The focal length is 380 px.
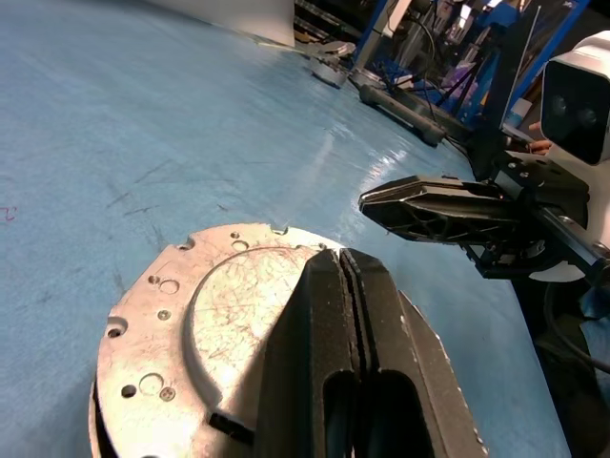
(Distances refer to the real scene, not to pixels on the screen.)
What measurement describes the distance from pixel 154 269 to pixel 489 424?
0.610 feet

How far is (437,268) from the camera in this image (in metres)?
0.316

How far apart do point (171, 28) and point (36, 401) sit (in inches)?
24.62

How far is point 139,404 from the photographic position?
77 millimetres

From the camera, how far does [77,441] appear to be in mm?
106

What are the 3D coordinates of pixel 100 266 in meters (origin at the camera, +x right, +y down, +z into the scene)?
(-0.086, 0.014, 0.158)

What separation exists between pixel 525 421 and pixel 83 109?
340 millimetres

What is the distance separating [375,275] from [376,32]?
3.761 feet

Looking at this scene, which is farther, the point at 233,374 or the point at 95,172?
the point at 95,172

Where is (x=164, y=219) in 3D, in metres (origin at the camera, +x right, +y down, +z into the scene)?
(-0.075, -0.007, 0.201)

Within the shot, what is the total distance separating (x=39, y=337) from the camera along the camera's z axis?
0.405ft

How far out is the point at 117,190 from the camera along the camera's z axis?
203 mm

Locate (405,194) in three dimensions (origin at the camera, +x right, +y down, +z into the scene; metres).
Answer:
(0.045, -0.017, 0.167)

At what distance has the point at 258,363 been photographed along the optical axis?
0.085m

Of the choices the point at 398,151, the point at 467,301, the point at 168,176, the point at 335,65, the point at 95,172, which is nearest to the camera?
the point at 95,172

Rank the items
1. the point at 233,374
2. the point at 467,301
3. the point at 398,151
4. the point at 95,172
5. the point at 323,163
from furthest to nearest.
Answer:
the point at 398,151 → the point at 323,163 → the point at 467,301 → the point at 95,172 → the point at 233,374

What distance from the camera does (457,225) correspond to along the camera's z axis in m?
0.175

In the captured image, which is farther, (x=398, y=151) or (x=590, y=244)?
(x=398, y=151)

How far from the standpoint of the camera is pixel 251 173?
296 millimetres

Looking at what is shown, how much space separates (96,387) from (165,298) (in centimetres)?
2.6

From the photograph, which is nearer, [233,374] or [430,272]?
[233,374]

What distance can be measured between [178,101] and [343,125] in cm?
29.3

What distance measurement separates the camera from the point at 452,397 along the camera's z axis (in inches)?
2.33
